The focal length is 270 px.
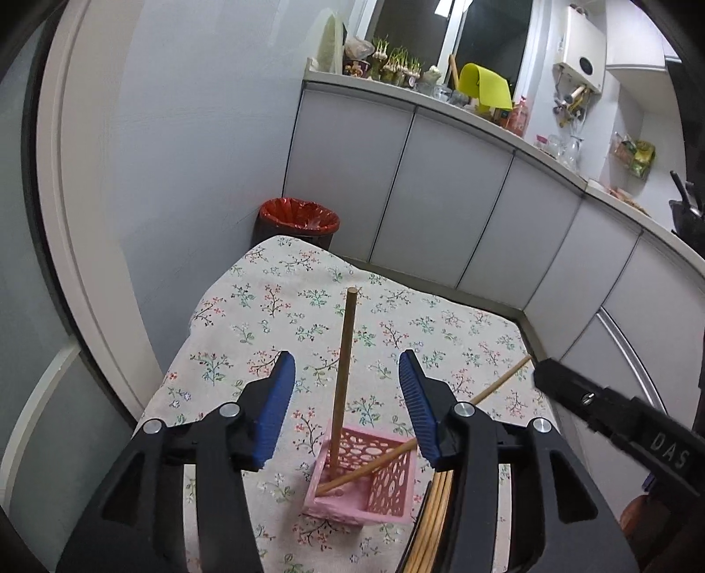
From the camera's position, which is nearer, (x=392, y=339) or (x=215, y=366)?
(x=215, y=366)

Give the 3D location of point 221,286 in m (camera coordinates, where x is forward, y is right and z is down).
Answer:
(0.378, -0.189, -0.008)

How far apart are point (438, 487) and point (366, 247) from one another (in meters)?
0.906

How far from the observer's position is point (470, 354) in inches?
17.24

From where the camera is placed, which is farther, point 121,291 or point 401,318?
point 401,318

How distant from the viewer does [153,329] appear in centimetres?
41.7

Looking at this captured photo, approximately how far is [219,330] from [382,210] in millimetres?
783

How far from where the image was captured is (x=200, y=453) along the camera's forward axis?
53 mm

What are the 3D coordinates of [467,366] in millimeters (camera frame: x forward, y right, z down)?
(413, 201, 127)

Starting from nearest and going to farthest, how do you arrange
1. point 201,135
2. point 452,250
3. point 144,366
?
point 144,366, point 201,135, point 452,250

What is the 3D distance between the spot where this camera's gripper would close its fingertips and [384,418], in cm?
22.3

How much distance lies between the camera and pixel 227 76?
1.197 feet

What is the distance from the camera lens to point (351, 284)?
0.518m

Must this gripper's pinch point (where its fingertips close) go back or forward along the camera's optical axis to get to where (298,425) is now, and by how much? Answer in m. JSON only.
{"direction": "forward", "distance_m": 0.149}

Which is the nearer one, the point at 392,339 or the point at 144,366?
the point at 144,366

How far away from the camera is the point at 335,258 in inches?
21.15

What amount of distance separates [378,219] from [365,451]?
2.892 ft

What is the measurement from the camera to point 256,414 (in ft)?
0.243

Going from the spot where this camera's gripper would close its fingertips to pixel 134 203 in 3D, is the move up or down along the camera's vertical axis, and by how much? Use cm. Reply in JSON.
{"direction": "up", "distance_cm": 16.3}

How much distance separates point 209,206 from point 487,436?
0.608m

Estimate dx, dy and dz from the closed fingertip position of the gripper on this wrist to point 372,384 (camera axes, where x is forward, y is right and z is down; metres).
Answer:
(0.221, 0.033, 0.090)

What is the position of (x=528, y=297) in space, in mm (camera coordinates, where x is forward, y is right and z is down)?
(1078, 852, 28)

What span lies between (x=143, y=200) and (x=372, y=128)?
2.470 feet

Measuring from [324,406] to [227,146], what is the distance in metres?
0.546

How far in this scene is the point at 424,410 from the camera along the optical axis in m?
0.078

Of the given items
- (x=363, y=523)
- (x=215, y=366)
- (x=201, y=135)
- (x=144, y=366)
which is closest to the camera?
(x=363, y=523)

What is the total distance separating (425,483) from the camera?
247mm
